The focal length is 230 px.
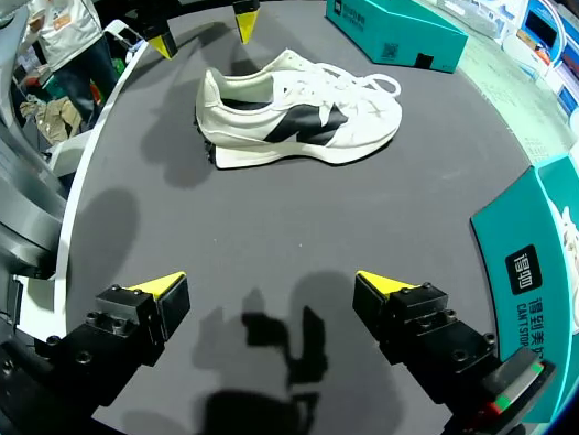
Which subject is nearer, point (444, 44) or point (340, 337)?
point (340, 337)

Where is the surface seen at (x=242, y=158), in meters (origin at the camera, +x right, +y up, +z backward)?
(-0.059, 0.075, -0.284)

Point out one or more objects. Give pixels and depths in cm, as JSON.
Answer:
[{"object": "teal box", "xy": [393, 22], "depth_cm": 32.8}]

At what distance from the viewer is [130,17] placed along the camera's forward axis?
109.6cm

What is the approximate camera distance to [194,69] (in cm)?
41.3

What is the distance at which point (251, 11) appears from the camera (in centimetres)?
15.2

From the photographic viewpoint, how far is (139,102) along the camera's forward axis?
37.1 centimetres

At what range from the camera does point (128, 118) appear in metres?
0.353

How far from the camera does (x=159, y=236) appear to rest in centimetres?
26.1

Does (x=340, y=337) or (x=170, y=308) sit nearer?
(x=170, y=308)

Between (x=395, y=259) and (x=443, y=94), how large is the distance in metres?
0.430

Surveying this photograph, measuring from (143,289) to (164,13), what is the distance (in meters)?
0.271

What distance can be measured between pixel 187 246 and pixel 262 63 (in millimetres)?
401

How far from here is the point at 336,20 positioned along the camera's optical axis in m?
0.515

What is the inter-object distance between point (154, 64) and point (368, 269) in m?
0.664

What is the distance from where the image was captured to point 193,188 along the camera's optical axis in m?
0.290

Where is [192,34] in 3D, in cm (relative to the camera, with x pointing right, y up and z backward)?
(-29.6, 56.4, -51.3)

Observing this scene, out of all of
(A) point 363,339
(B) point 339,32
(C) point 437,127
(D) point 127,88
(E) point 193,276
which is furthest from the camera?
(B) point 339,32
